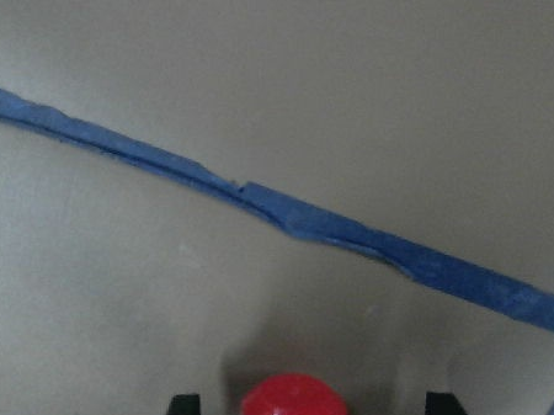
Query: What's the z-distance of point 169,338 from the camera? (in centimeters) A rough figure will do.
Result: 16 cm.
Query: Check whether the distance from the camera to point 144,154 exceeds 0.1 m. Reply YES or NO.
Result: YES.
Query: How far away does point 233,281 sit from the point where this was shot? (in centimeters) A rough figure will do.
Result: 15 cm.
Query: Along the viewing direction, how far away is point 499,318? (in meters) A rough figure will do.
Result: 0.15 m.
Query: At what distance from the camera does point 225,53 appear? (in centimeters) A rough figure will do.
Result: 14 cm.
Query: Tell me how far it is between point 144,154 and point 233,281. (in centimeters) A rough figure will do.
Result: 4 cm.
